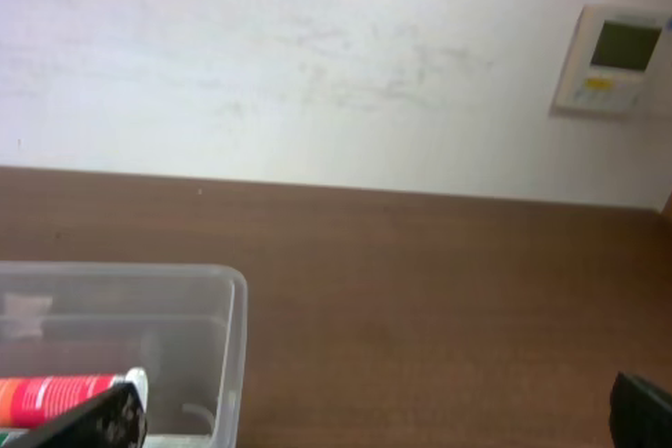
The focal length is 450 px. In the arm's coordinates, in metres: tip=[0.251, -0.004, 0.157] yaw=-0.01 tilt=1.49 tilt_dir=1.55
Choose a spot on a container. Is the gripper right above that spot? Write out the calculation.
Container: at (20, 319)
Where the gripper would land: below the image
Error right in the image: about -0.190 m
Error up in the image: about 0.140 m
Image right, in the arm's axes = (cos(yaw), sin(yaw)) = (cos(-0.01), sin(-0.01)) = (1.000, -0.010)
Image up, in the arm's axes = (-sin(yaw), cos(yaw)) = (0.010, 1.000)
Move = error right * image right + error up * image up = -0.190 * (1.000, -0.010) + 0.140 * (0.010, 1.000) = (-0.189, 0.142) m
New position = tip + move = (0.251, -0.004) + (-0.189, 0.142) = (0.062, 0.138) m
Distance to move = sqrt((-0.189)^2 + 0.142^2) = 0.236 m
Lined up (within 0.02 m)? 0.236 >= 0.02, so no
